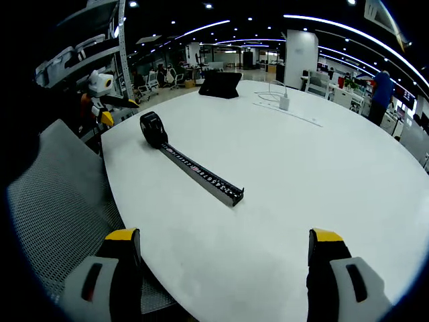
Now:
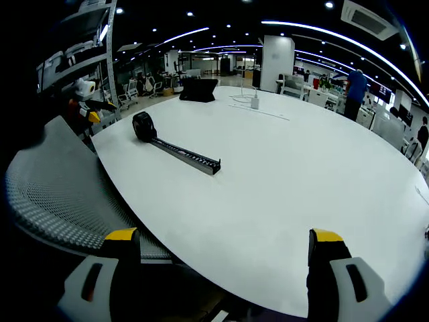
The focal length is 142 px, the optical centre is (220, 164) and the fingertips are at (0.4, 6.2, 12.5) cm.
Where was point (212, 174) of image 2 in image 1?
[231, 206]
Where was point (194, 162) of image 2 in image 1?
[210, 186]
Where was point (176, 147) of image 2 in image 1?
[188, 158]
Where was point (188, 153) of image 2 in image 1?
[203, 171]
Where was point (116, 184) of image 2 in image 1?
[115, 195]
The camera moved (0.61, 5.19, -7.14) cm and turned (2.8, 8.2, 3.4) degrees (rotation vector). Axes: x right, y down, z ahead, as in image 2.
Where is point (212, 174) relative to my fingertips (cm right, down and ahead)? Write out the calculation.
Match in image 1: (231, 206)
Lens distortion: small
Without the rotation = (231, 206) rotated by (-2.8, -8.2, -3.4) degrees = (213, 213)
Parallax in y = 213 - 174 = 39 px
Pixels from centre = 213 - 164 = 49 px
Depth = (focal length * move down - pixels from centre * move ahead) / parallax = (142 * 5.19 - 49 * (-7.14)) / 39 = (736.98 - (-349.86)) / 39 = 1086.84 / 39 = 27.9 cm
Right of the camera = (x - centre x) * depth / focal length = (212 - 220) * 27.9 / 142 = -1.6 cm
Down from the camera = (y - centre y) * depth / focal length = (174 - 164) * 27.9 / 142 = 2.0 cm
Offset = (right, down, depth) - fingertips = (-1.6, 2.0, 27.9) - (0.4, 6.2, 12.5) = (-2.0, -4.2, 15.4) cm
Would the fingertips close on that exact spot? no
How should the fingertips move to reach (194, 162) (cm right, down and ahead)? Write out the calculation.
Match in image 1: (210, 186)
Lens distortion: small
Without the rotation = (210, 186) rotated by (-2.8, -8.2, -3.4) degrees = (191, 195)
Parallax in y = 195 - 162 = 33 px
Pixels from centre = 195 - 164 = 31 px
Depth = (focal length * move down - pixels from centre * move ahead) / parallax = (142 * 5.19 - 31 * (-7.14)) / 33 = (736.98 - (-221.34)) / 33 = 958.32 / 33 = 29.0 cm
Right of the camera = (x - centre x) * depth / focal length = (194 - 220) * 29.0 / 142 = -5.3 cm
Down from the camera = (y - centre y) * depth / focal length = (162 - 164) * 29.0 / 142 = -0.4 cm
Offset = (right, down, depth) - fingertips = (-5.3, -0.4, 29.0) - (0.4, 6.2, 12.5) = (-5.7, -6.6, 16.5) cm
Would the fingertips close on that exact spot? no
